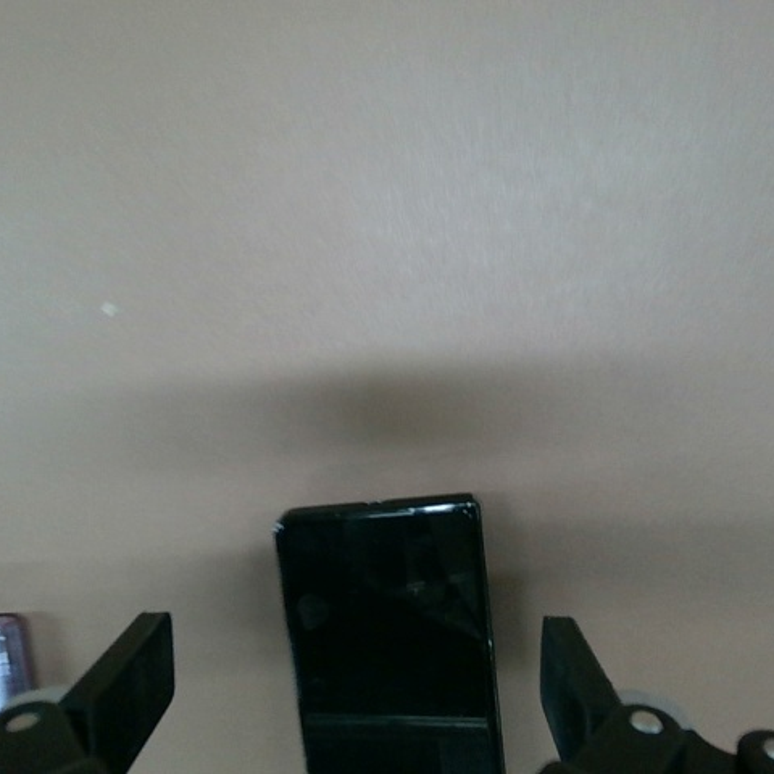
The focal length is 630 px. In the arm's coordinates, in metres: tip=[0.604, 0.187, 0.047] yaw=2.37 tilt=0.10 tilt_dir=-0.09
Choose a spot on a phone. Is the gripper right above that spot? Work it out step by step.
Phone: at (384, 579)
Spot straight below the gripper: (377, 564)
Offset right in the picture: about 0.003 m
Offset up in the picture: about -0.006 m
Picture right, in the arm's axes = (cos(yaw), sin(yaw)) = (cos(2.37), sin(2.37)) = (-0.717, 0.697)
Picture up, in the arm's axes = (-sin(yaw), cos(yaw)) = (-0.697, -0.717)
Move = offset right * picture right + offset up * picture up = 0.003 * (-0.717, 0.697) + (-0.006) * (-0.697, -0.717) = (0.002, 0.006) m
New position = tip + move = (0.604, 0.187) + (0.002, 0.006) = (0.606, 0.193) m
Length of the move = sqrt(0.002^2 + 0.006^2) = 0.006 m
Lined up (within 0.02 m)? 0.006 < 0.02, so yes
